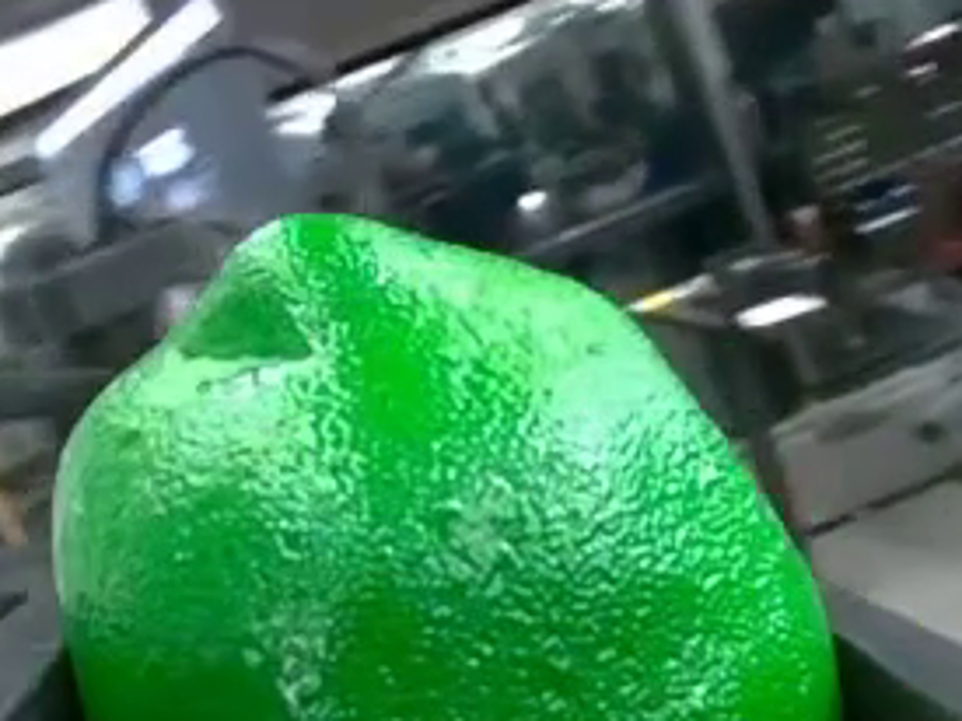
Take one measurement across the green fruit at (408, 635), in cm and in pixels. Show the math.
True size ~ 5.7 cm
Endpoints: (68, 635), (827, 635)
Apparent size = 827 - 68 = 759 px
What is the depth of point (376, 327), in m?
0.086
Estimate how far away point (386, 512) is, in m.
0.078
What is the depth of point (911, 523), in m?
2.848
